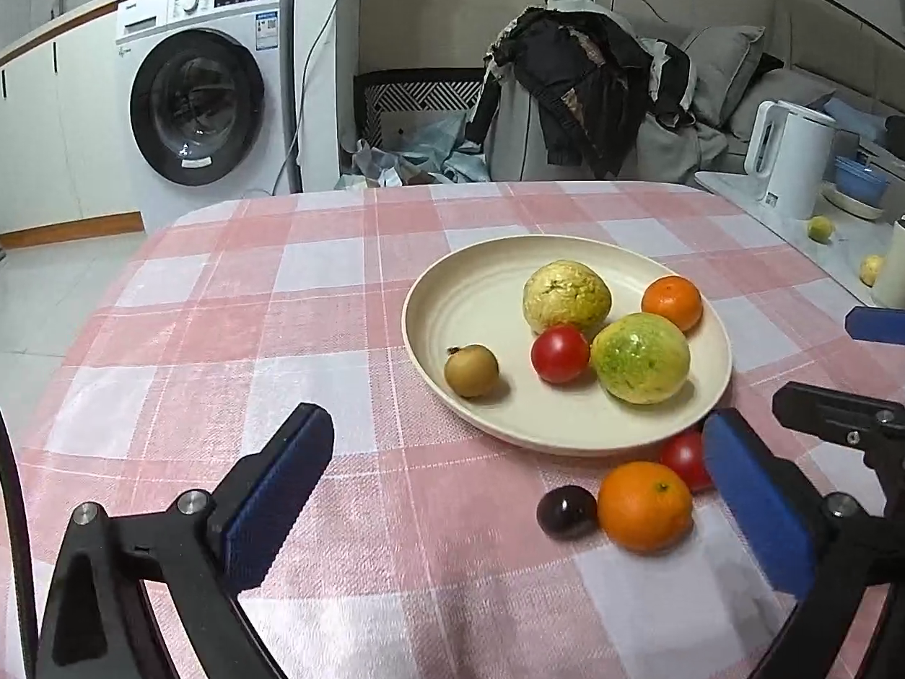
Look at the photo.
Prompt: Would lifting the white kettle straight up in the picture leave it on the right side of the image?
Response: Yes

Prompt: After setting the jaws for the white kettle and then reaching for the tomato at pixel (x=558, y=356), is the jaw gap too narrow or too wide?
Response: Too wide

Prompt: Putting the tomato at pixel (x=558, y=356) and the white kettle in a lunchbox without changing their sideways order in the image, on which side does the white kettle end up: left or right?
Response: Right

Prompt: Under the convention that brightness falls off with distance from the lens in a depth image, which object shows up more brightly, the tomato at pixel (x=558, y=356) or the white kettle?
Response: The tomato

Prompt: Trimming the image upward from its lower edge, which of the white kettle or the orange at pixel (x=643, y=499) is the first to be trimmed off?
Response: The orange

Prompt: Would the gripper need to open wider for the tomato at pixel (x=558, y=356) than for the white kettle?
Response: No

